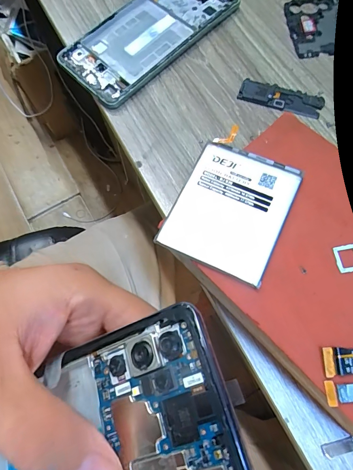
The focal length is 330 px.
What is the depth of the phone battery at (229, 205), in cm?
18.6
